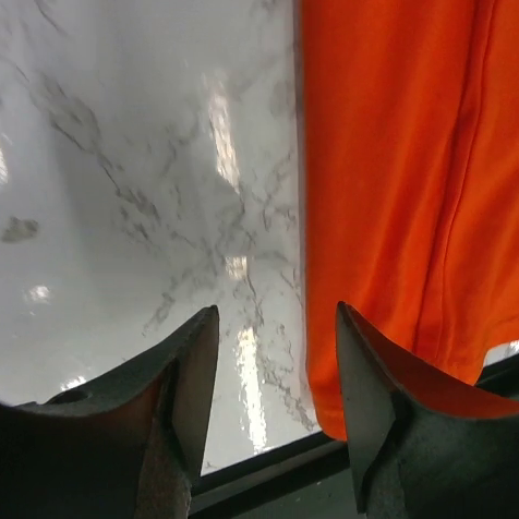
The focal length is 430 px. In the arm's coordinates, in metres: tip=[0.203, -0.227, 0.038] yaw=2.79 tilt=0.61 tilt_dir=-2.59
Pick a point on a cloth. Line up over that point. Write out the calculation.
Cloth: pixel (448, 164)
Spot straight below the gripper: (250, 287)
Offset right in the image ≈ 0.084 m
Offset up in the image ≈ 0.044 m
Image right, in the arm's axes = (cos(yaw), sin(yaw)) = (cos(2.79), sin(2.79)) = (-0.939, 0.344)
Image up, in the arm's axes = (-sin(yaw), cos(yaw)) = (-0.344, -0.939)
Move = offset right × image right + offset up × image up = 0.084 × (-0.939, 0.344) + 0.044 × (-0.344, -0.939) = (-0.094, -0.012) m
Target = tip + move = (0.203, -0.227) + (-0.094, -0.012) = (0.109, -0.239) m
Distance to move = √((-0.094)² + (-0.012)²) = 0.095 m
Lined up before the move (within 0.02 m)? 0.095 ≥ 0.02, so no
